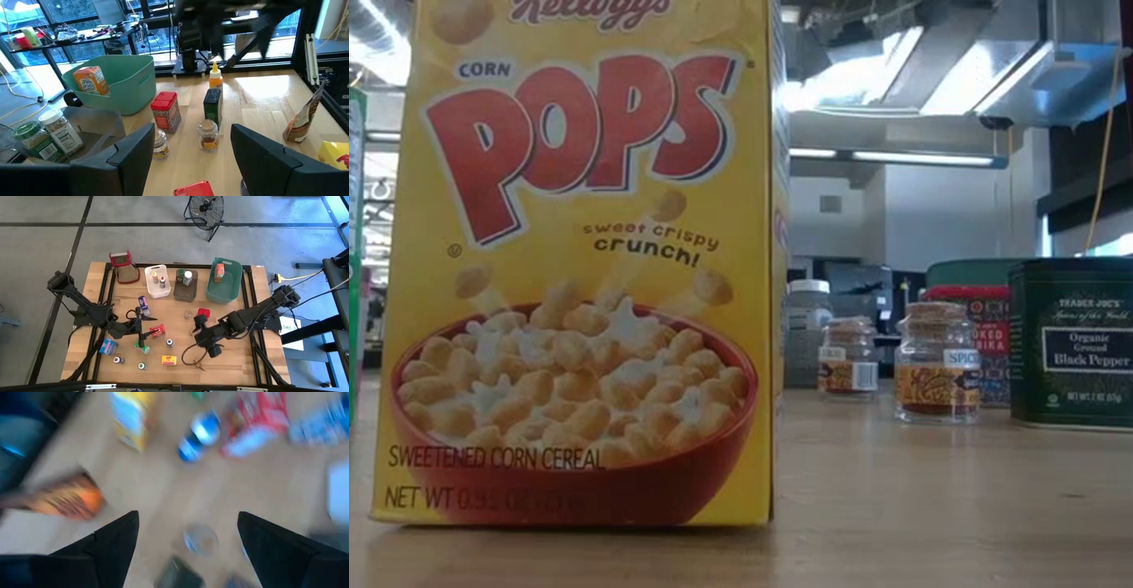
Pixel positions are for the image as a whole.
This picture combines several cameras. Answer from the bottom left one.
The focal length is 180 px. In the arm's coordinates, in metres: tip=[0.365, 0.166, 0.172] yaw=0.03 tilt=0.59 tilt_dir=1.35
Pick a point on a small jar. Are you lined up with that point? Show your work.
Small jar: at (200, 538)
Where the gripper would land: (161, 523)
Offset right in the picture ~ 0.046 m
Offset up in the picture ~ -0.021 m
Picture right, in the arm's axes = (cos(yaw), sin(yaw)) = (cos(0.03), sin(0.03)) = (1.000, 0.030)
Picture up, in the arm's axes = (-sin(yaw), cos(yaw)) = (-0.030, 1.000)
Move = offset right * picture right + offset up * picture up = 0.046 * (1.000, 0.030) + (-0.021) * (-0.030, 1.000) = (0.047, -0.020) m
Goal = tip + move = (0.365, 0.166) + (0.047, -0.020) = (0.412, 0.146) m
Length of the move = sqrt(0.047**2 + (-0.020)**2) = 0.051 m
Lined up (within 0.02 m)? 0.051 >= 0.02, so no
